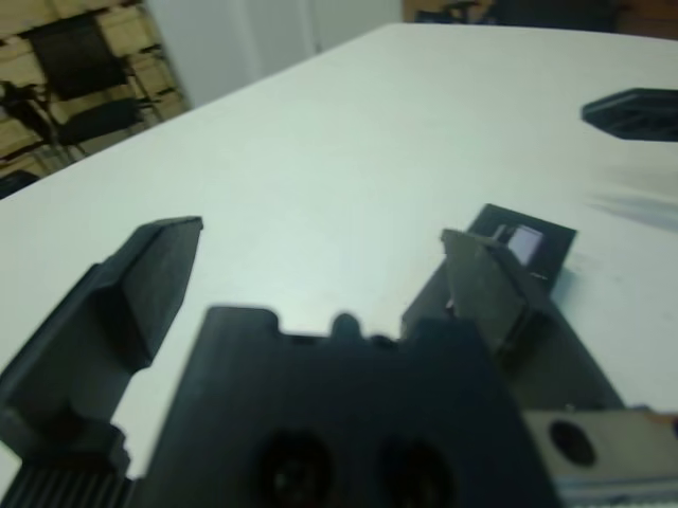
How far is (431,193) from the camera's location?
0.932 feet

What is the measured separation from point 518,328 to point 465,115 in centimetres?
38.1

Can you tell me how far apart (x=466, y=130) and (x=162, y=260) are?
1.202 feet

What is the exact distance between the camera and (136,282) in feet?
0.265

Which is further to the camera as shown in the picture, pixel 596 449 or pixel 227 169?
pixel 227 169

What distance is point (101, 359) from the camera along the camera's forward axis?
0.241 ft

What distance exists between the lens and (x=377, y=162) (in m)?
0.334

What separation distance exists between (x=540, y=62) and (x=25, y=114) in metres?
2.357

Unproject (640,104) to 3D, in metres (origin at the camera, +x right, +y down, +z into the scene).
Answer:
(0.221, -0.106, 0.208)

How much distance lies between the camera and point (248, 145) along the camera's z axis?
0.415 meters

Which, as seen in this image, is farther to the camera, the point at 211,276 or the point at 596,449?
the point at 211,276

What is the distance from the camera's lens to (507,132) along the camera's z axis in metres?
0.338

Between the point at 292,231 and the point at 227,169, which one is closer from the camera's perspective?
the point at 292,231

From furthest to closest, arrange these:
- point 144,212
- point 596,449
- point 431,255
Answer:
1. point 144,212
2. point 431,255
3. point 596,449

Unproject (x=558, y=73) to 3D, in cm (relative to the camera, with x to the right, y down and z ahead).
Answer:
(33.1, -25.7, 43.1)

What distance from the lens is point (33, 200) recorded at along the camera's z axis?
1.334 ft

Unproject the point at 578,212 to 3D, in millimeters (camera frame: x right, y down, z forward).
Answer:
(200, -34, 242)

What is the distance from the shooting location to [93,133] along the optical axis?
1730mm

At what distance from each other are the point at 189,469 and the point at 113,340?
5.3 cm

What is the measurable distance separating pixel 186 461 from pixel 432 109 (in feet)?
1.498

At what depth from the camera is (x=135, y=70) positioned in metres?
2.135

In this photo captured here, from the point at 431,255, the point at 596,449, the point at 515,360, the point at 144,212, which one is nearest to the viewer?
the point at 596,449

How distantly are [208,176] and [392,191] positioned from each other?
0.222m
